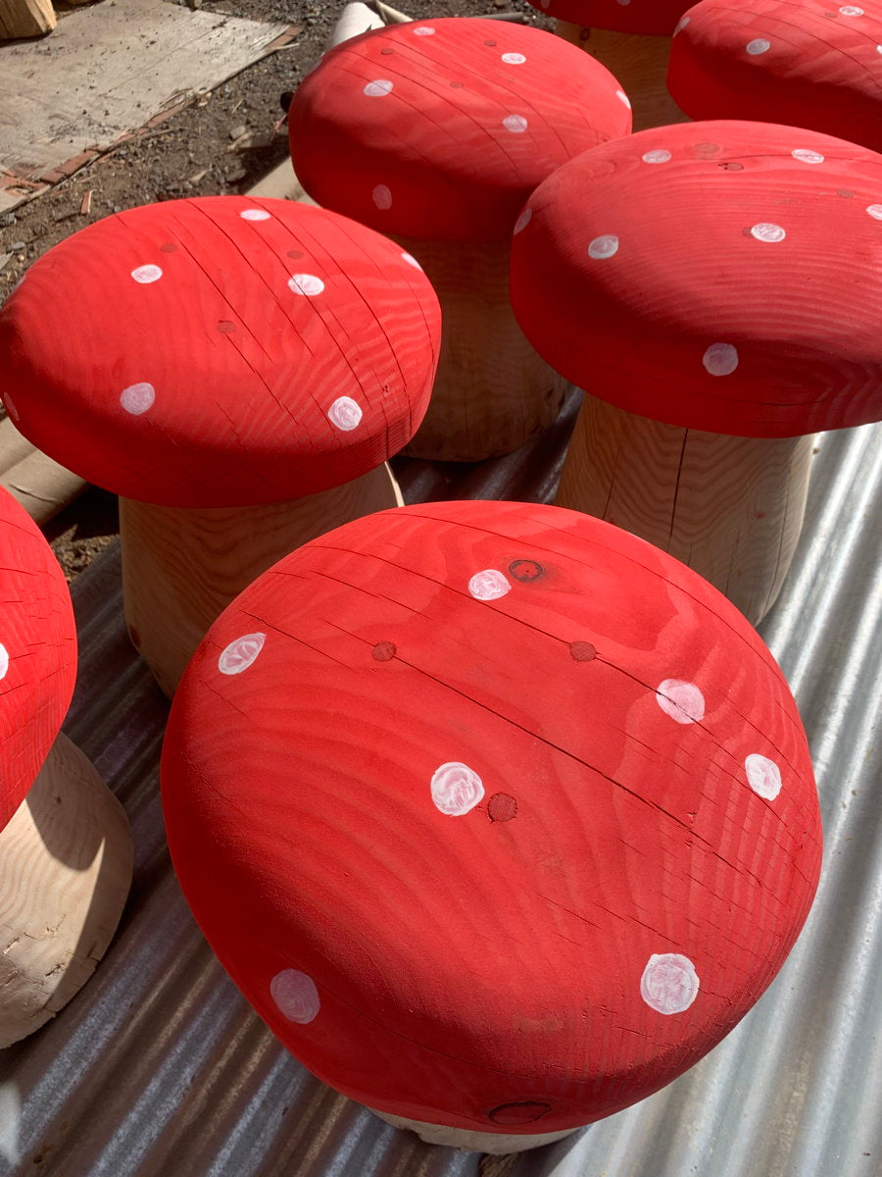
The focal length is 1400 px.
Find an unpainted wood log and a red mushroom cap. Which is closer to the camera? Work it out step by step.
Unpainted wood log: at (219, 559), depth ≈ 108.7 cm
Red mushroom cap: at (492, 812), depth ≈ 72.9 cm
Depths: 72.9 < 108.7
Closer to the camera: red mushroom cap
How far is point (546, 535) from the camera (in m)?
0.85
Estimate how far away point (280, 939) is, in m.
0.72
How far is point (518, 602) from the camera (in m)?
0.80
